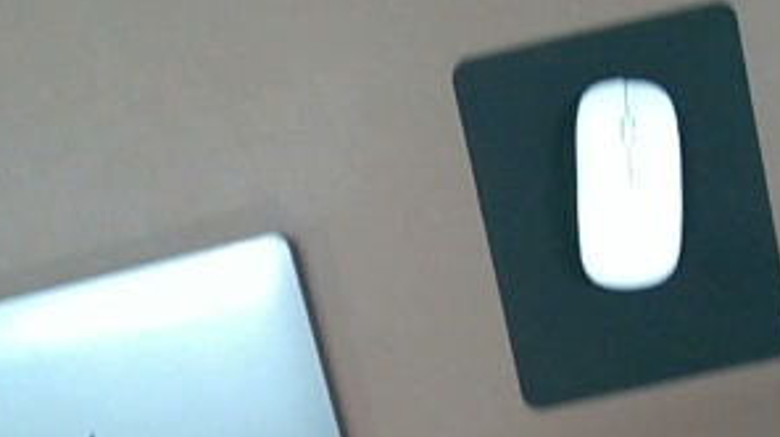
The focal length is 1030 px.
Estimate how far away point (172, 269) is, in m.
0.596
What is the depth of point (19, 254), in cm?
60.1
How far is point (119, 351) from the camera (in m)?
0.603
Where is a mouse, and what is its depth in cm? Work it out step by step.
Location: (625, 182)
Edge pixels: (629, 80), (629, 290)
Apparent span = 290 − 80 = 210 px
Physical span ≈ 11.7 cm
Distance from the camera = focal length × physical span / apparent span = 1030 × 11.7 / 210 = 57.4 cm
